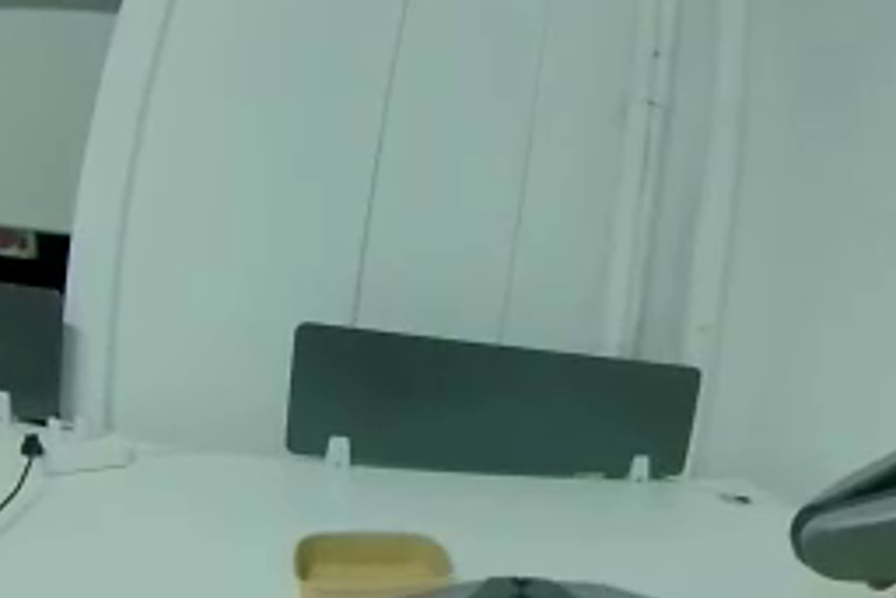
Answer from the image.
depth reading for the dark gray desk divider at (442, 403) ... 0.94 m.
